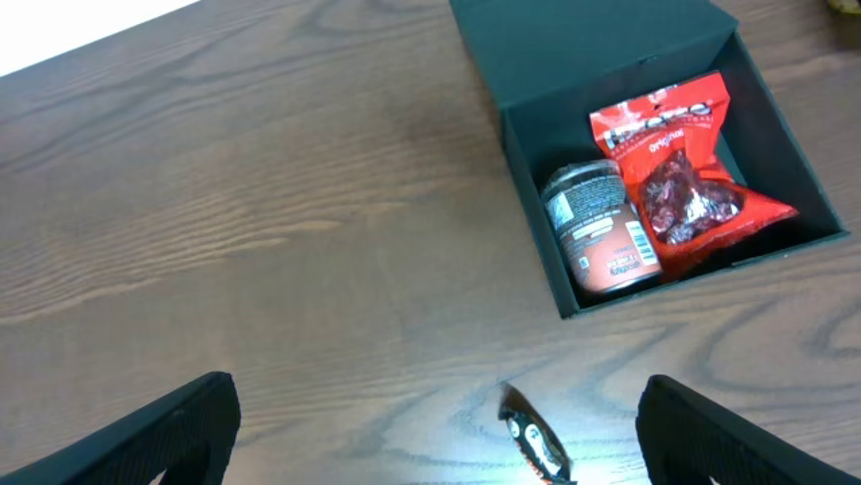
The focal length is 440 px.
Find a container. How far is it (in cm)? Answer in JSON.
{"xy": [608, 249], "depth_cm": 34.0}
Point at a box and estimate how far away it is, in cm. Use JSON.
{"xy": [572, 55], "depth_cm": 37.8}
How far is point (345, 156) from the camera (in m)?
0.47
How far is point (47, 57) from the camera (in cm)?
58.6
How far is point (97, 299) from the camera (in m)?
0.49
